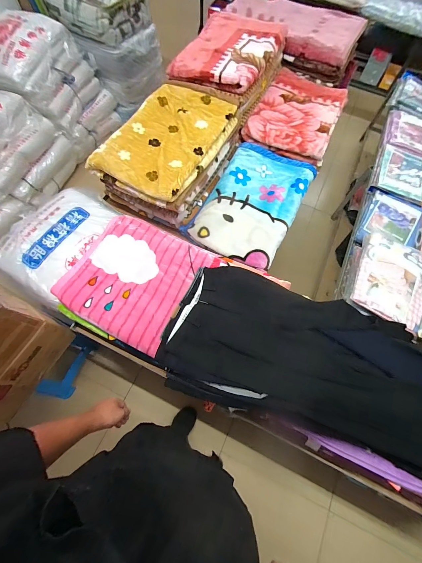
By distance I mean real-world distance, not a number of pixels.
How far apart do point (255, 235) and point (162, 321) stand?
615 mm

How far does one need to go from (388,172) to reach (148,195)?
1.412m

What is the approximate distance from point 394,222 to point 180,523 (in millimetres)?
1596

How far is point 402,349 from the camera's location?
0.917m

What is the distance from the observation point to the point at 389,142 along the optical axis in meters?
1.679

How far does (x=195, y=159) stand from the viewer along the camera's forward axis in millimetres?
1219

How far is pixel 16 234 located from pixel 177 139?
3.091ft

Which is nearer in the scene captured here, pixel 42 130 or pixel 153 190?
pixel 153 190

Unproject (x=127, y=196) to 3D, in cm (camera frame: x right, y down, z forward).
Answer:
(-44.7, -45.2, 136.2)

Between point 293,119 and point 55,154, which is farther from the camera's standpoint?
point 55,154

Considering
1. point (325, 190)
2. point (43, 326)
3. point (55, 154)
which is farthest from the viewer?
point (325, 190)

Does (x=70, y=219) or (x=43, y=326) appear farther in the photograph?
(x=70, y=219)

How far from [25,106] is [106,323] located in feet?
5.490

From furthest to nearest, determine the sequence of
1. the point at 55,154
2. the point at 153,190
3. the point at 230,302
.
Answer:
1. the point at 55,154
2. the point at 153,190
3. the point at 230,302

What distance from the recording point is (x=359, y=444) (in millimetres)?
853

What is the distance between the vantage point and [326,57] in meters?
1.678

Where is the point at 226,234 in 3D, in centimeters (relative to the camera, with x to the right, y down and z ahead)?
(7.6, -23.7, 128.1)

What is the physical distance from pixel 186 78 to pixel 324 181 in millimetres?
1560

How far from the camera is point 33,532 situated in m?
0.208

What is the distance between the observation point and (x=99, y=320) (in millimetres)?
1055

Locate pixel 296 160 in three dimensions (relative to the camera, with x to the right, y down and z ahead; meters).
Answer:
(0.490, -0.691, 1.464)

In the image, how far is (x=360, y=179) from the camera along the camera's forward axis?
1.904 meters

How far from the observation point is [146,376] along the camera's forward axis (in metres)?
1.552
